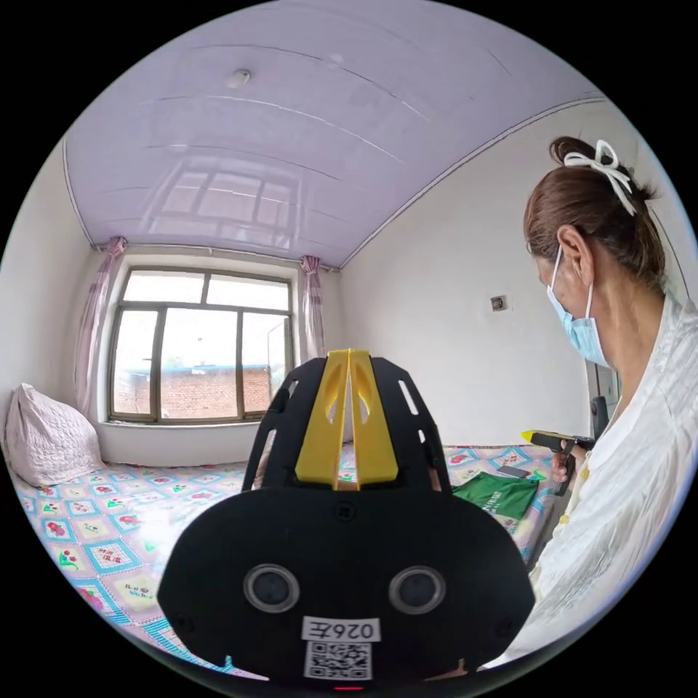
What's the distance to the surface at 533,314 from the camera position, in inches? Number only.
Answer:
41.4
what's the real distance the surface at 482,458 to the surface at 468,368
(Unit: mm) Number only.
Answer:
703
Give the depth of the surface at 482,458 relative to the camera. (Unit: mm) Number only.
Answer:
1208
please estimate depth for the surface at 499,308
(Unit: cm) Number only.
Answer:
126.7
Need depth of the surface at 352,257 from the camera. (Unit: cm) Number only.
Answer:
293.6
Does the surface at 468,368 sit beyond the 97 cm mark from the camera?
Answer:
yes
